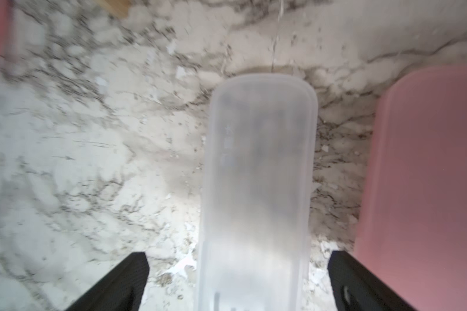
Input: Left/right offset of the pink case at (434, 235) with respect to the end effector? Tell me briefly.
Output: I'd say 4.8 inches to the right.
Input: How far away along the pointing direction is the pink case at (434, 235) from the gripper fingertips? Tell me briefly.
Output: The pink case at (434, 235) is 1.0 inches ahead.
